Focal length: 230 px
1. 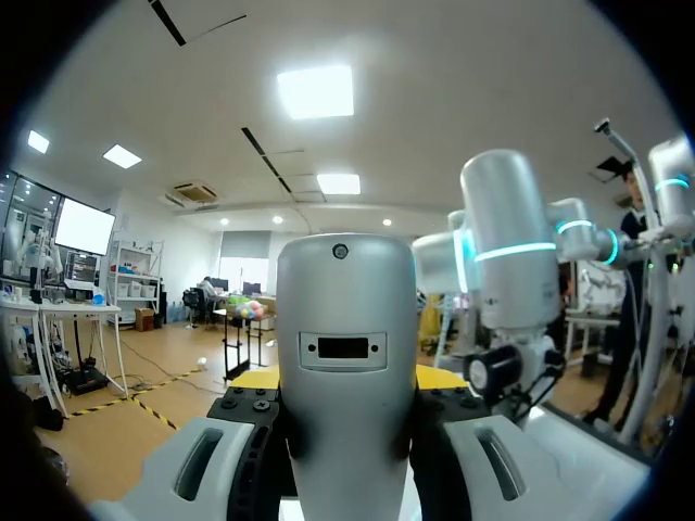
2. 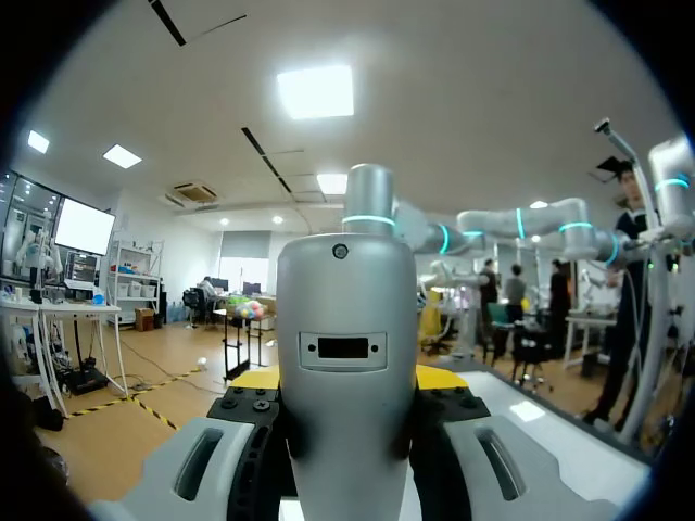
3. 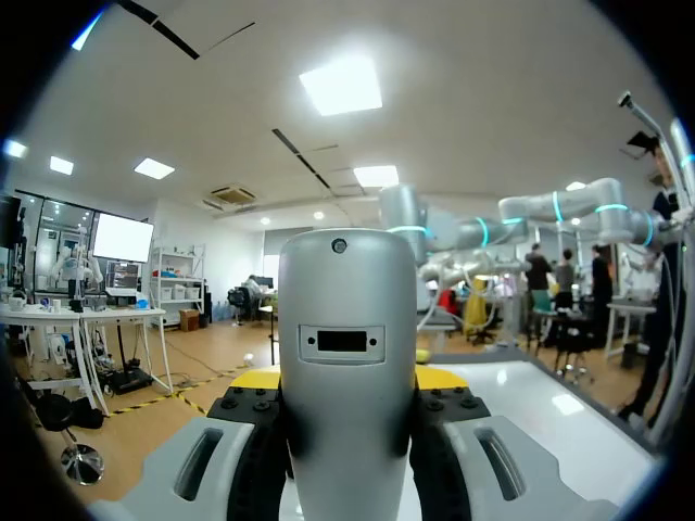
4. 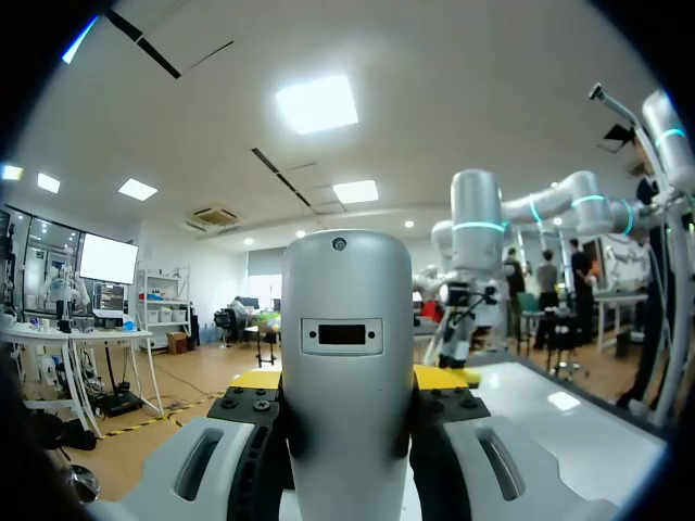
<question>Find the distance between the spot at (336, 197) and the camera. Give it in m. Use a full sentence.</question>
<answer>Measured from the camera, the spot at (336, 197) is 3.55 m away.</answer>
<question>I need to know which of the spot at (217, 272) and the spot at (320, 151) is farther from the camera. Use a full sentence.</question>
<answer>Seen from the camera, of the spot at (217, 272) and the spot at (320, 151) the further one is the spot at (217, 272).</answer>
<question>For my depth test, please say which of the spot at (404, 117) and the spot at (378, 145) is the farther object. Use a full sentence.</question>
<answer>Comparing how far the spot at (404, 117) and the spot at (378, 145) are from the camera, the farther is the spot at (378, 145).</answer>
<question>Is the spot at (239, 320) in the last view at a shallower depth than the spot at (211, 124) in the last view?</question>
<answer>No.</answer>
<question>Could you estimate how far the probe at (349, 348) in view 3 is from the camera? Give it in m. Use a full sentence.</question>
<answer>The probe at (349, 348) in view 3 is at a depth of 0.07 m.</answer>
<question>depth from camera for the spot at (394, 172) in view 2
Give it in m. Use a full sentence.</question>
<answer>The spot at (394, 172) in view 2 is at a depth of 2.91 m.</answer>
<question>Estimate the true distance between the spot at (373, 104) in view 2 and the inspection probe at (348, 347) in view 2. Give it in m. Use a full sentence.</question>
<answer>The 3D distance between the spot at (373, 104) in view 2 and the inspection probe at (348, 347) in view 2 comes to 2.23 m.</answer>
